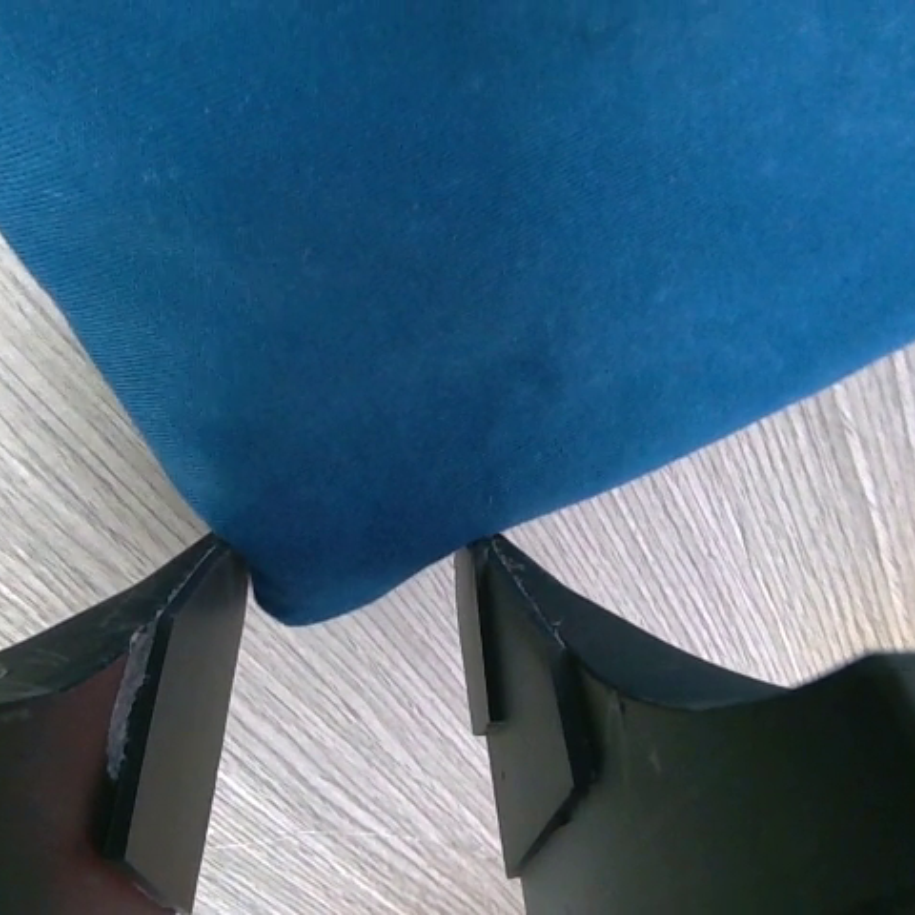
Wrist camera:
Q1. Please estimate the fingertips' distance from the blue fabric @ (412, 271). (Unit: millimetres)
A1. 61 millimetres

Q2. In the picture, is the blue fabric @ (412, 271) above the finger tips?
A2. yes

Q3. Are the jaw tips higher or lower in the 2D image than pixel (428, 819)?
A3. higher

